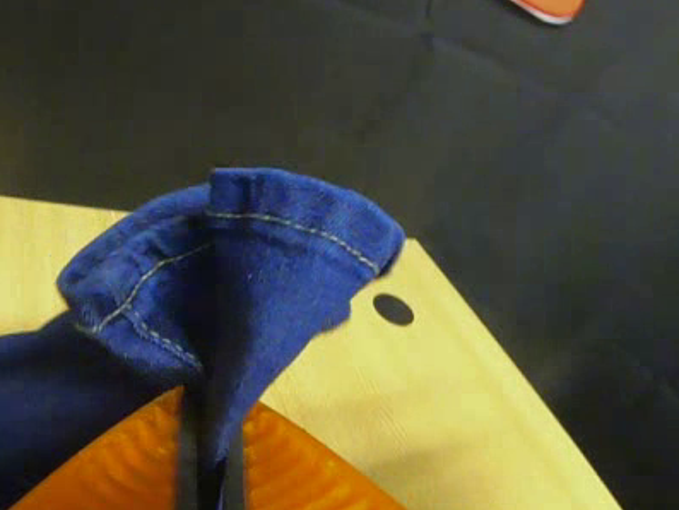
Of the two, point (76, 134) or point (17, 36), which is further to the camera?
point (76, 134)

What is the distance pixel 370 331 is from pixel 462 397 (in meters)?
0.128

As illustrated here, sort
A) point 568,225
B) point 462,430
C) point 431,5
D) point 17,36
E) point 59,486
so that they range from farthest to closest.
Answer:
point 568,225 → point 462,430 → point 431,5 → point 17,36 → point 59,486

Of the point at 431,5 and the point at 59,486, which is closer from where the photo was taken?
the point at 59,486

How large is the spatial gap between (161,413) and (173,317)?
0.031 metres

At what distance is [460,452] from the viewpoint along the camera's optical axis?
0.478 m

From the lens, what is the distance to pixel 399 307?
2.040 feet

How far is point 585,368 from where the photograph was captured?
1.015 metres

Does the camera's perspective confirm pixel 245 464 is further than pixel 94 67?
No

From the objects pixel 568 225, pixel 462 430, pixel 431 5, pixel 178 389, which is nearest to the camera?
pixel 178 389

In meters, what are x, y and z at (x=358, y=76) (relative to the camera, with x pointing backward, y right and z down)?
(-0.450, 0.021, -0.173)

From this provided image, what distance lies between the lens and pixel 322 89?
1.484 feet

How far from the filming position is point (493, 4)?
0.426 meters

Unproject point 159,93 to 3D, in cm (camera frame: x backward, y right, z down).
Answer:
(-40.3, -14.2, -14.7)

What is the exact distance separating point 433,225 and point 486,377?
0.226 metres

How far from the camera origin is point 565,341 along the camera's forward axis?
955mm

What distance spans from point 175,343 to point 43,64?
32.2 cm

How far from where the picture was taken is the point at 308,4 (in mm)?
371

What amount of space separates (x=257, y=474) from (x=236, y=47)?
1.213ft

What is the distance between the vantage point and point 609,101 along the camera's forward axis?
0.561 m

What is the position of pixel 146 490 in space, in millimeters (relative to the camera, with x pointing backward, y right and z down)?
(-93, -34, 54)

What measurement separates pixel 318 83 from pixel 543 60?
248 millimetres

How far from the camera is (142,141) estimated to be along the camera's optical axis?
443mm
